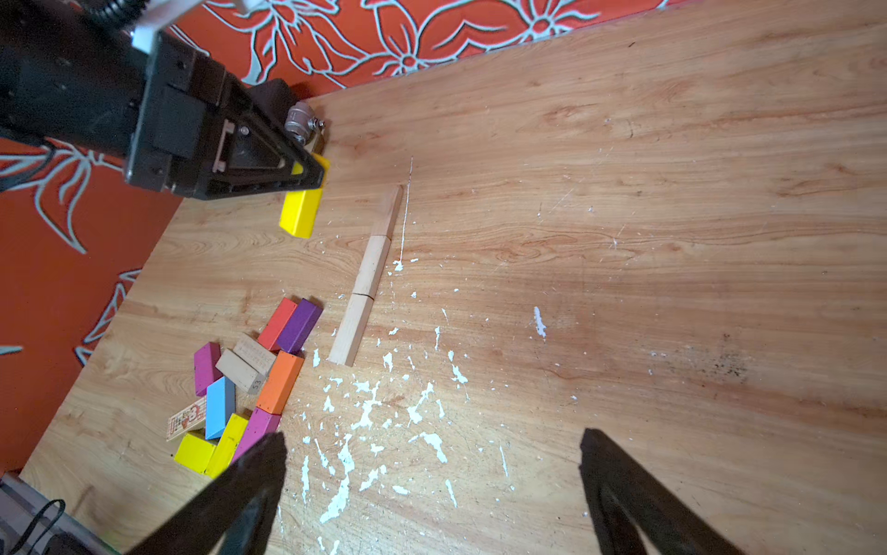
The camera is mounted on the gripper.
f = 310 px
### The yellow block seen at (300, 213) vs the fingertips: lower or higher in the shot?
Higher

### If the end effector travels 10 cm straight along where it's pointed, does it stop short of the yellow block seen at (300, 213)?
Yes

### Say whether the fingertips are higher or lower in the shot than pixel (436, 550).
Higher

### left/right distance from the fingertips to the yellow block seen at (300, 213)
Left by 12.1 cm

